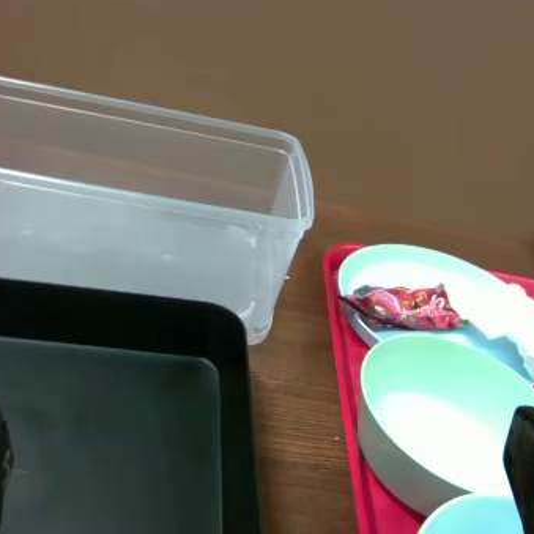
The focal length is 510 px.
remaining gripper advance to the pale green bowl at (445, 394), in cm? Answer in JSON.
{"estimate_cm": 19.6}
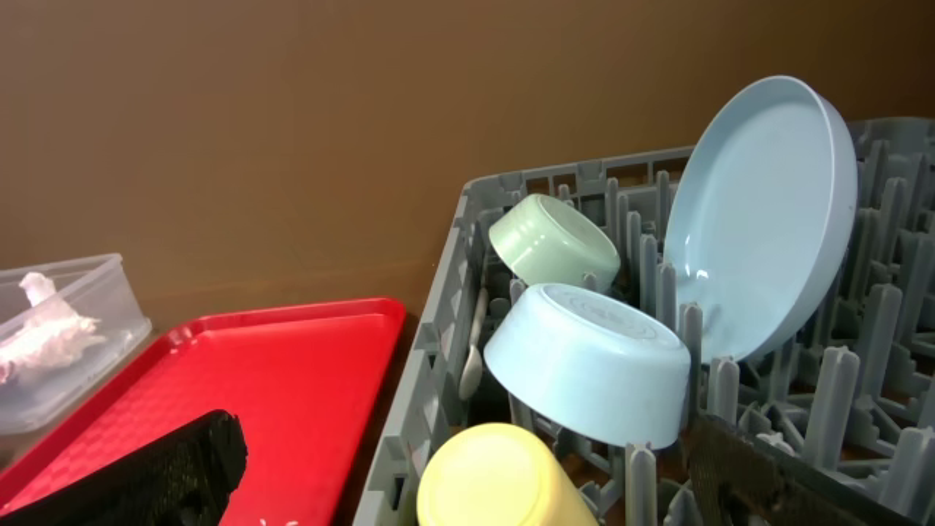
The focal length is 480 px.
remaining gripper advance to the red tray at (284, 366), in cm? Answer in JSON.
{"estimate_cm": 30.8}
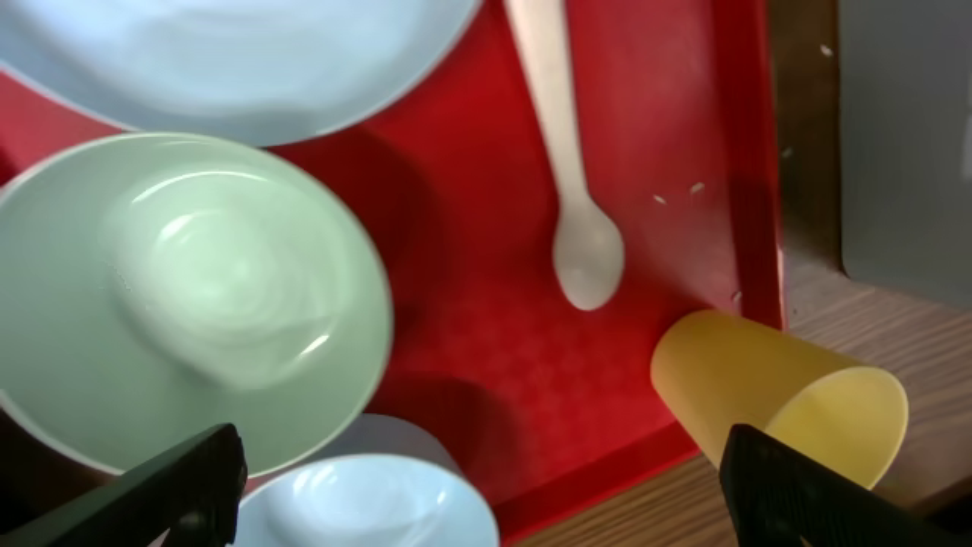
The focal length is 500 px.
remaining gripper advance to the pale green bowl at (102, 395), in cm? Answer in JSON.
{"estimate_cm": 6.3}
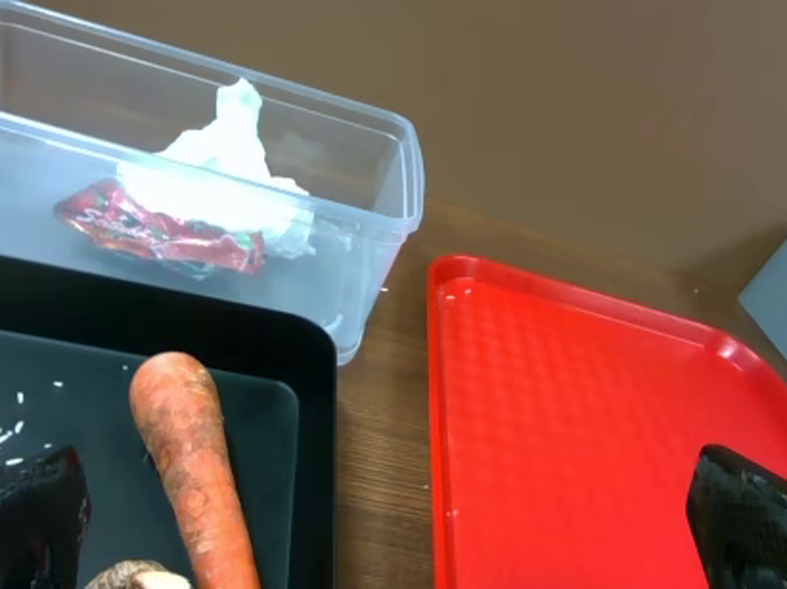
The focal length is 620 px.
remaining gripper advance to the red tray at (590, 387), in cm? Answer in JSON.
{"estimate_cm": 27.8}
